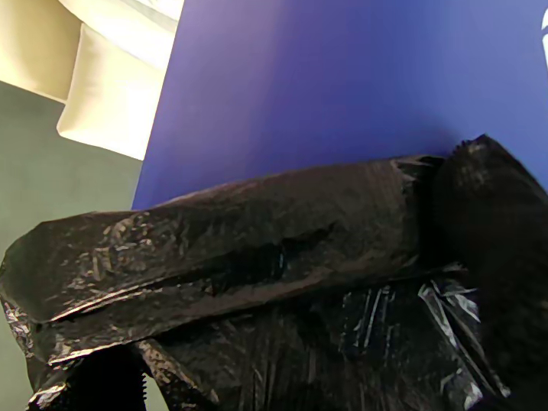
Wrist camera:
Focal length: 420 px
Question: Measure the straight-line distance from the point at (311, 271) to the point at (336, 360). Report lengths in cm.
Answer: Around 2.1 cm.

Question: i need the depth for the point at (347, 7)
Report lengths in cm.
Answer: I'd say 11.0 cm.

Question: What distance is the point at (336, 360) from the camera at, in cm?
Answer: That's 8.7 cm.

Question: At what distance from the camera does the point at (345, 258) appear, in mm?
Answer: Roughly 83 mm.

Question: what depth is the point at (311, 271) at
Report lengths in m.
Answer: Close to 0.083 m.

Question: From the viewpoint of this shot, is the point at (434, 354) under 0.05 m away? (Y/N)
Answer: N

